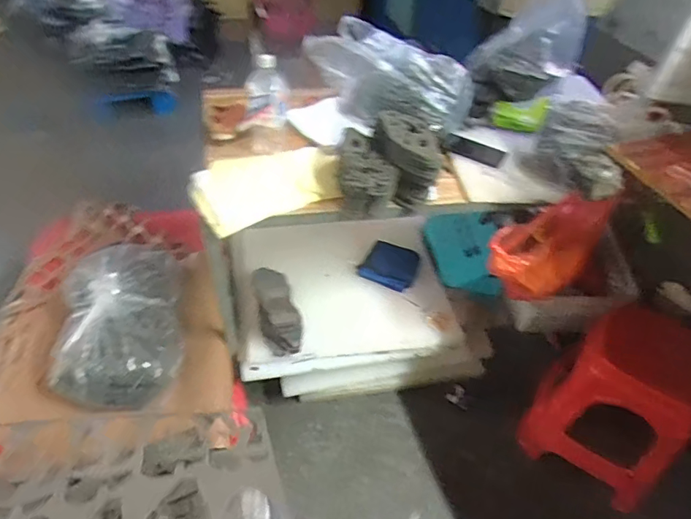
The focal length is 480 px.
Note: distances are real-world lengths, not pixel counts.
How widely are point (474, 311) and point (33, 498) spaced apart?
1.163 m

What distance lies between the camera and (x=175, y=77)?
227.1 centimetres

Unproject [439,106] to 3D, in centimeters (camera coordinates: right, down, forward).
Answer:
(22.3, -36.4, 113.7)

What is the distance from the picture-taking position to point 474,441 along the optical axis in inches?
53.45

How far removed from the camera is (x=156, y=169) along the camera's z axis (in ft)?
6.330

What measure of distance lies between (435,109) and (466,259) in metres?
0.516

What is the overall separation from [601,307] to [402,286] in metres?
0.542

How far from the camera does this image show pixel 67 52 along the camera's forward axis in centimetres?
195.9

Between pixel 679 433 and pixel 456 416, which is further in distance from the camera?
pixel 456 416

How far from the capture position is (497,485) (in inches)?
50.97

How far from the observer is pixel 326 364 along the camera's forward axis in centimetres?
126.4

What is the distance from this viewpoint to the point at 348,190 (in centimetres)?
96.9

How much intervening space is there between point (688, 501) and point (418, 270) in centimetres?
88.0

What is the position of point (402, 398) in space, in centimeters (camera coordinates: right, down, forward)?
(17.1, 41.6, 142.8)

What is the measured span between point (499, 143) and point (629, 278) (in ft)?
1.783

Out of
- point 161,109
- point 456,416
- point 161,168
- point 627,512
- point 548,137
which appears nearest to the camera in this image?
point 548,137

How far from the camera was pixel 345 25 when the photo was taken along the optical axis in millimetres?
1168

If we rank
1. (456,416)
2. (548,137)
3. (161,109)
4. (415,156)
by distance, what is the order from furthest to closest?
(161,109)
(456,416)
(548,137)
(415,156)

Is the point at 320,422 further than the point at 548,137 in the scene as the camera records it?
Yes

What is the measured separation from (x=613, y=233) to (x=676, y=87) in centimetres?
37.6

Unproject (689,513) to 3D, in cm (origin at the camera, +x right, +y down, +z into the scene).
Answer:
(83.2, 61.3, 115.5)

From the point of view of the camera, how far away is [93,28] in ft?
6.555
